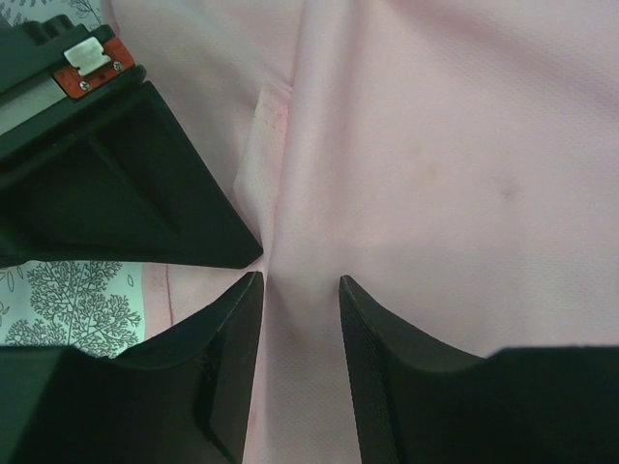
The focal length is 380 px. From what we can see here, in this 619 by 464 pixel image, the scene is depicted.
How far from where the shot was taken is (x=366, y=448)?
88 millimetres

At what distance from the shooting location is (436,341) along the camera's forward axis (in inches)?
3.23

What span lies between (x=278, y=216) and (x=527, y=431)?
0.425ft

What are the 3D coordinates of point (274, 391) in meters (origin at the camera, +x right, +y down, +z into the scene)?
(-0.011, 0.065, 0.156)

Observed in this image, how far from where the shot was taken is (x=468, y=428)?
0.042 metres

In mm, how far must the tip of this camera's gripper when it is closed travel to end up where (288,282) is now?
5

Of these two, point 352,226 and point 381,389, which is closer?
point 381,389

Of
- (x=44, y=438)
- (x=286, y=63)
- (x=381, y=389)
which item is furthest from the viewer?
(x=286, y=63)

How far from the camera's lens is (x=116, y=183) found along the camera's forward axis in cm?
12.0

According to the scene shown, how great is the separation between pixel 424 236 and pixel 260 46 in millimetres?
110

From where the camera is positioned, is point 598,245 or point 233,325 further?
point 598,245

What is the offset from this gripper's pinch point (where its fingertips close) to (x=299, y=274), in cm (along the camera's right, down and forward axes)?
(0.0, -0.3, 0.3)

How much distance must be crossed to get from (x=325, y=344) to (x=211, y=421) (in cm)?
8.9

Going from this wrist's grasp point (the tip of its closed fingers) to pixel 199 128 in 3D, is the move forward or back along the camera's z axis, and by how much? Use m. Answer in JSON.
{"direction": "forward", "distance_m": 0.024}

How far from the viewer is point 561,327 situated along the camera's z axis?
14.1cm

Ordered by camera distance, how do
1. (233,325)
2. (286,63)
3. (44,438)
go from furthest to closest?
(286,63) > (233,325) > (44,438)

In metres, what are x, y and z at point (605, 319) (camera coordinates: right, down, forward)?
(0.112, 0.031, 0.139)

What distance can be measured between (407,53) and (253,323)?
0.121 m

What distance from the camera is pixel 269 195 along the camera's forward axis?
0.527ft

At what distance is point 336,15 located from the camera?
0.498ft

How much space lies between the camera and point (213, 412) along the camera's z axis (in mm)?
73

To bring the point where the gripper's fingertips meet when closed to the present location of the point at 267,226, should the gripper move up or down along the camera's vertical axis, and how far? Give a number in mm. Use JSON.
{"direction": "up", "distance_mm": 22}

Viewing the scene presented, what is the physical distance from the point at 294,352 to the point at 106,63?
0.394ft

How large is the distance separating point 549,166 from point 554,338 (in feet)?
0.214

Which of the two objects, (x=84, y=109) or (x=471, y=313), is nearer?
(x=84, y=109)

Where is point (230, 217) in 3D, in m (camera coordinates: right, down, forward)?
(-0.027, -0.007, 0.143)

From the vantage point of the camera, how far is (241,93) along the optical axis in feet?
0.560
